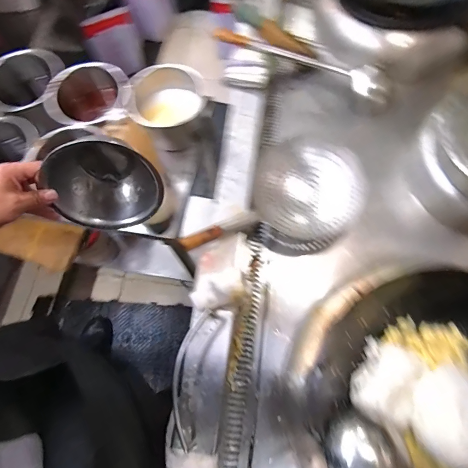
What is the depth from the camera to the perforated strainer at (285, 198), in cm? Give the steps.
Opposite edges: (219, 223), (354, 222)
Physical size parallel to the image plane: about 33.3 cm
Apparent size = sqrt((354 - 219)^2 + (223 - 222)^2) = 135 px
Focal length: about 330 px
Distance from the camera = focal length * physical size / apparent size = 330 * 33.3 / 135 = 81.4 cm
